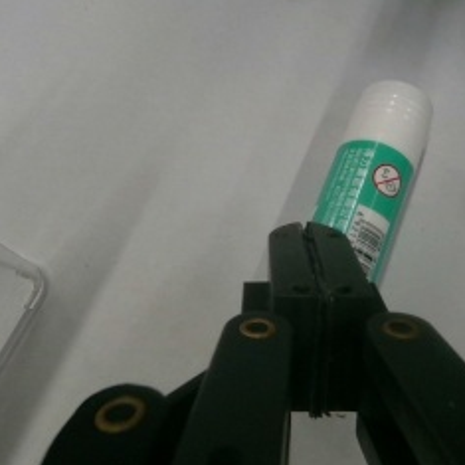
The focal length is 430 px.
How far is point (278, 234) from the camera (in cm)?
10.3
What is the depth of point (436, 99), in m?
0.16
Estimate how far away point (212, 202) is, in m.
0.15
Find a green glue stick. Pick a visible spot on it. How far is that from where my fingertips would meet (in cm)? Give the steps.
Where the fingertips would meet: at (298, 260), depth ≈ 11.2 cm
Green glue stick: at (369, 185), depth ≈ 11.8 cm
Ahead = object depth - fingertip depth = 11.8 - 11.2 = 0.6 cm
Right of the fingertips ≈ 2.0 cm
Down from the fingertips ≈ -2.0 cm
Straight-line distance = √(ahead² + right² + down²) = √(0.6² + 2.0² + (-2.0)²) = 2.9 cm
